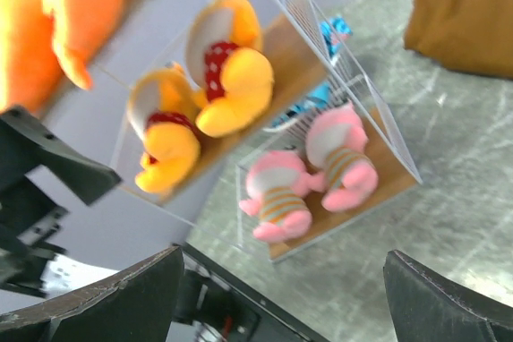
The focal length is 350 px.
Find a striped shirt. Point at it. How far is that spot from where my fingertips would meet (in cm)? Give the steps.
Where the fingertips would meet: at (280, 256), depth ≈ 14.9 cm
Striped shirt: at (281, 201), depth ≈ 58.8 cm
Forward = object depth - fingertip depth = 58.8 - 14.9 = 43.9 cm
Right of the fingertips ≈ -1.5 cm
Down from the fingertips ≈ -3.7 cm
Distance = √(forward² + right² + down²) = √(43.9² + (-1.5)² + (-3.7)²) = 44.1 cm
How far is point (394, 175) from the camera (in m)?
0.544
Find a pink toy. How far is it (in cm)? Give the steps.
Pixel: (337, 139)
Edges: (325, 112), (356, 206)
Apparent size = √((356 - 325)² + (206 - 112)²) = 99 px
True size ≈ 15.9 cm
Distance from the camera = focal length · true size / apparent size = 350 · 15.9 / 99 = 56.2 cm
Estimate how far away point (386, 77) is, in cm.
66.4
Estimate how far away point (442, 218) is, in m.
0.481
